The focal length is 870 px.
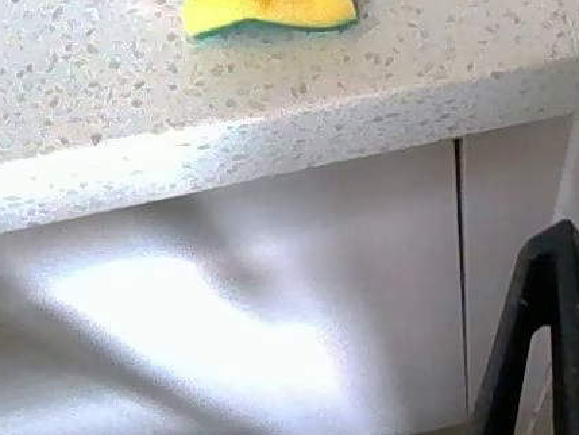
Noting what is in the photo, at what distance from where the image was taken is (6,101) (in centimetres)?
33.6

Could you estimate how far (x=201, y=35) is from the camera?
324 millimetres

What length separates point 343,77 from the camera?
0.312 meters

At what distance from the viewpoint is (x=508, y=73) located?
11.86 inches

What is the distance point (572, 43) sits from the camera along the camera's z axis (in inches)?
11.76

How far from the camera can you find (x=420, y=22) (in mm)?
313

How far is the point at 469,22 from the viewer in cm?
30.9

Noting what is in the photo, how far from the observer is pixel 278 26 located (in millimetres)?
323
